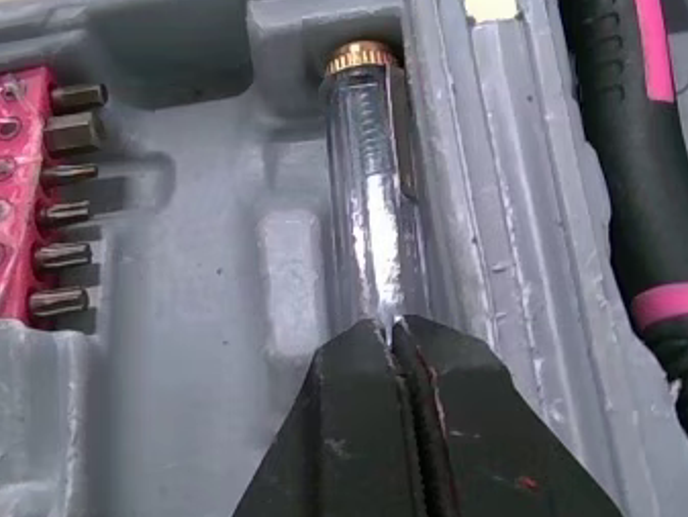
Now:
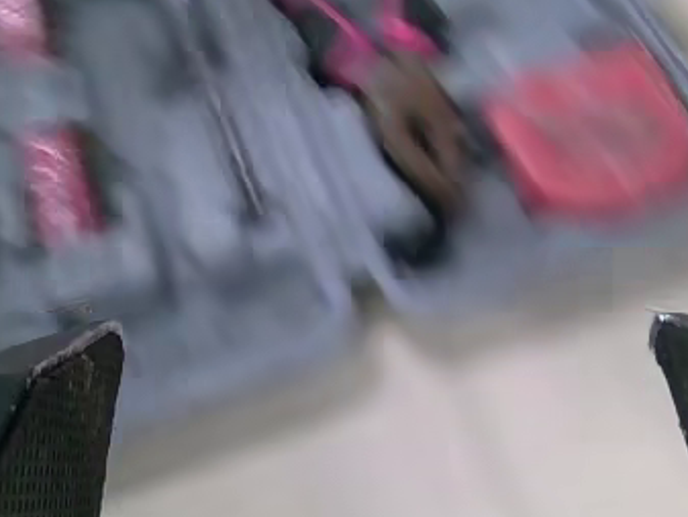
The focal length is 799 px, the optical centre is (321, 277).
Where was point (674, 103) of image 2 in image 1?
out of view
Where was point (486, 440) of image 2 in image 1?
out of view
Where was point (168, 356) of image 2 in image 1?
out of view
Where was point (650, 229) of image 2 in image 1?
out of view
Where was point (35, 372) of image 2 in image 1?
on the gripper
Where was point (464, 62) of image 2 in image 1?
out of view
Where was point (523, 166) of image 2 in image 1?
out of view
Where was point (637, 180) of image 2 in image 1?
out of view
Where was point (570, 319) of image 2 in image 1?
out of view
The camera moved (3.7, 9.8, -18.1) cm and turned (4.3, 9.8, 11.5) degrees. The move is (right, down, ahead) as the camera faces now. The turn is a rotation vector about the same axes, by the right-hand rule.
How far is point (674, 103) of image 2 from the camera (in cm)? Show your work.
Match in image 1: out of view, so can't triangulate
Depth: about 24.4 cm
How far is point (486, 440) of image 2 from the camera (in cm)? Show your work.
Match in image 1: out of view, so can't triangulate
Depth: about 22.4 cm
